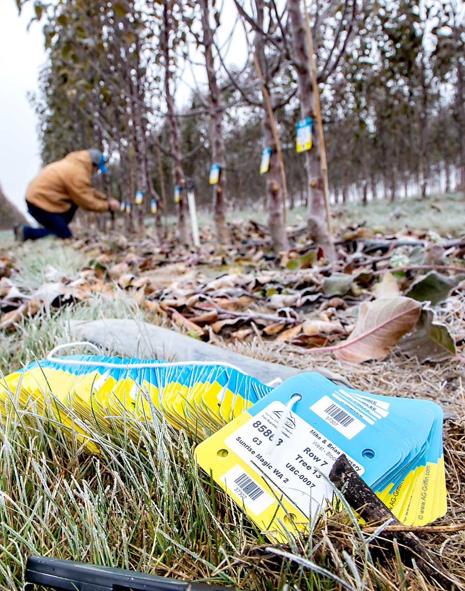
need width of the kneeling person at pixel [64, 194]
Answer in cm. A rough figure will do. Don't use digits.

sixty-six centimetres

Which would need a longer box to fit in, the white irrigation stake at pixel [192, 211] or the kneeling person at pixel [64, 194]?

the kneeling person

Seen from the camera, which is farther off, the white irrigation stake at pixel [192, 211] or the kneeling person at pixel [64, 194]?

the kneeling person

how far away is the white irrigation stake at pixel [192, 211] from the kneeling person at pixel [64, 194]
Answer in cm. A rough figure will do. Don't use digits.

one hundred forty-nine centimetres

